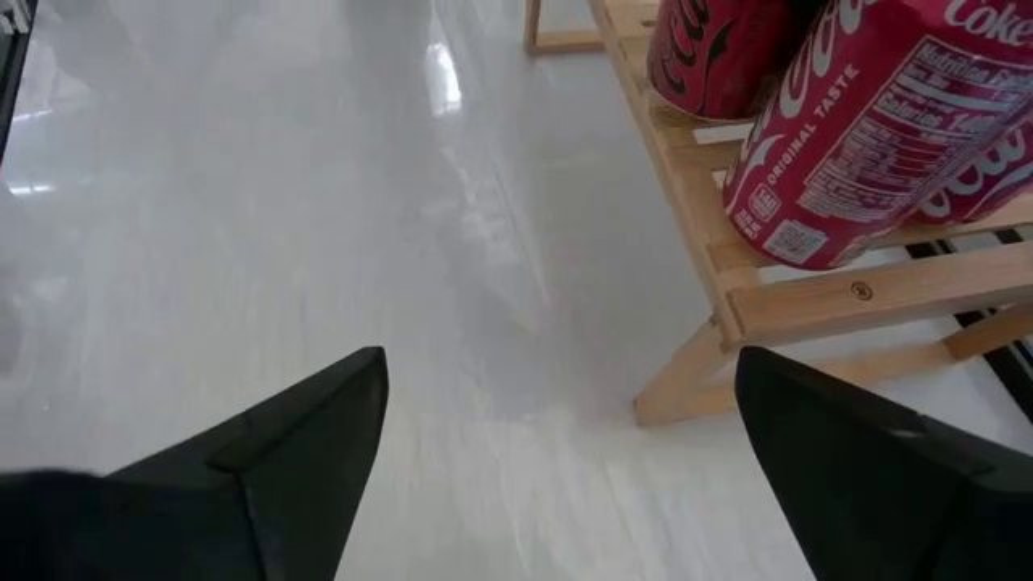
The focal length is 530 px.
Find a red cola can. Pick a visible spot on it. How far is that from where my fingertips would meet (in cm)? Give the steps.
Where the fingertips would meet: at (566, 381), depth ≈ 10.9 cm
Red cola can: at (906, 89), depth ≈ 14.0 cm
Ahead = object depth − fingertip depth = 14.0 − 10.9 = 3.1 cm
Right of the fingertips ≈ 9.4 cm
Down from the fingertips ≈ -7.2 cm
Total distance = √(ahead² + right² + down²) = √(3.1² + 9.4² + (-7.2)²) = 12.2 cm
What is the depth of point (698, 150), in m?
0.253
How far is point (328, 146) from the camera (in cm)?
46.7
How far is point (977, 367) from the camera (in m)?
0.394
